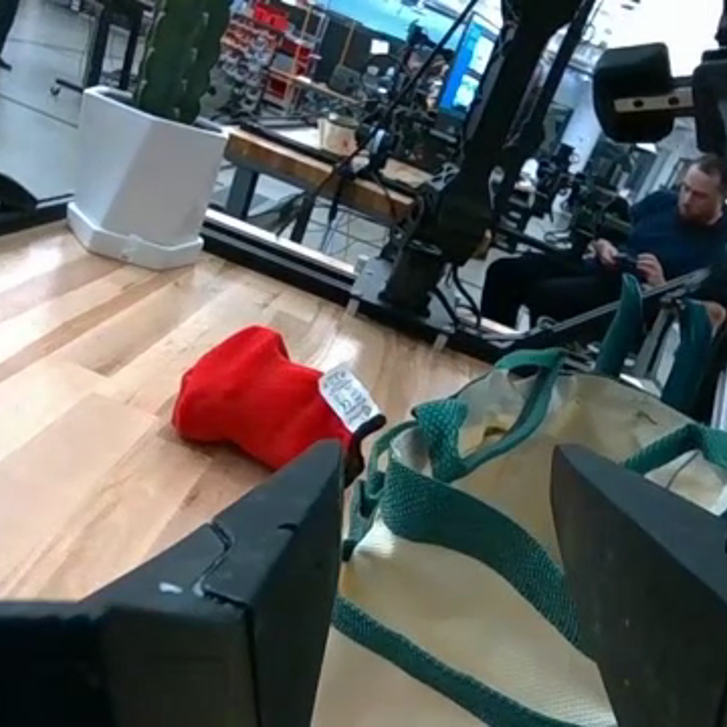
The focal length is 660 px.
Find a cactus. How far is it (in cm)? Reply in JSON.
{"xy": [164, 87], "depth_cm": 60.1}
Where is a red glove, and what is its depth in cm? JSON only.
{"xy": [253, 404], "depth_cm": 39.6}
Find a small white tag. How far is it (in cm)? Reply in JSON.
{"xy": [342, 390], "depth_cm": 39.0}
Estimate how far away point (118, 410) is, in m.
0.414
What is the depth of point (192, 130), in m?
0.594
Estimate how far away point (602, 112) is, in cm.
40.1
